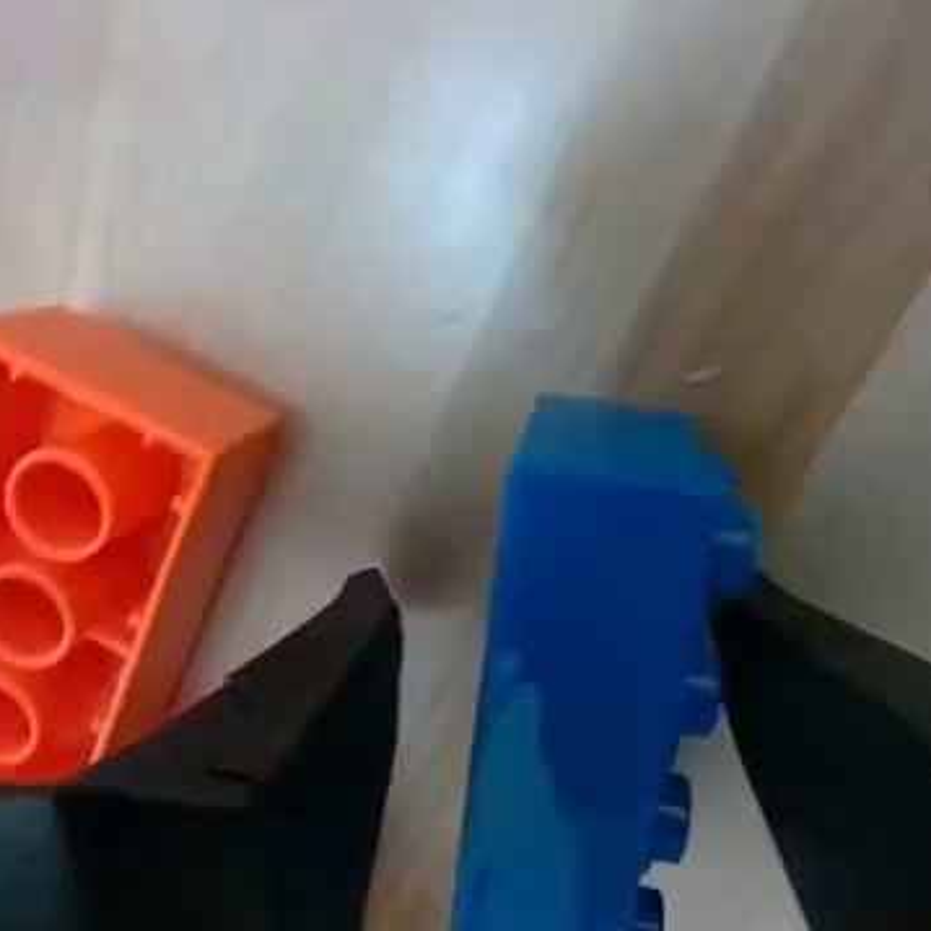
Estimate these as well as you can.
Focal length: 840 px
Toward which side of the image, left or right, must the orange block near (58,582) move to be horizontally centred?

Right

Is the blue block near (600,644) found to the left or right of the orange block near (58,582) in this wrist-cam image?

Right

